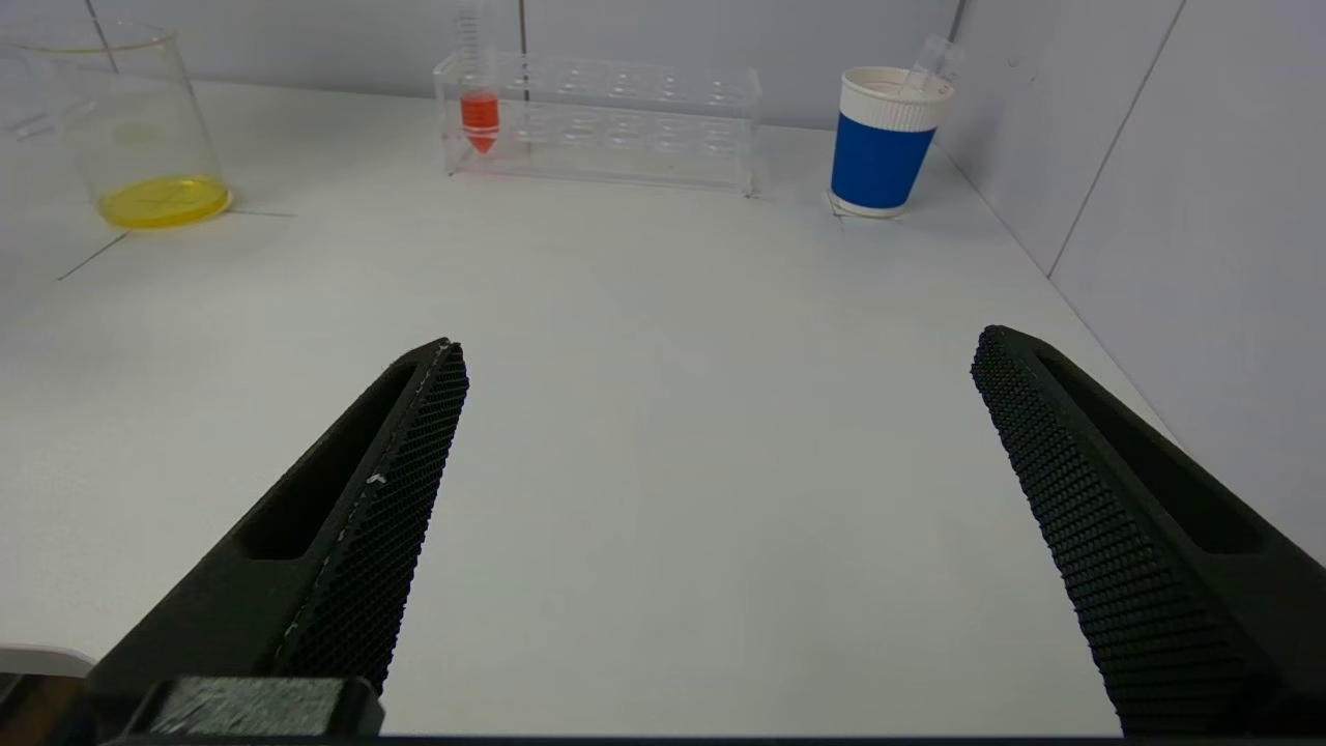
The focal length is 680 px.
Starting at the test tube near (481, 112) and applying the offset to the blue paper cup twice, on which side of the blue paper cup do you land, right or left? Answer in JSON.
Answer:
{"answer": "right"}
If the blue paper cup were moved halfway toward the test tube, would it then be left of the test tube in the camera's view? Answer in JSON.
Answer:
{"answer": "no"}
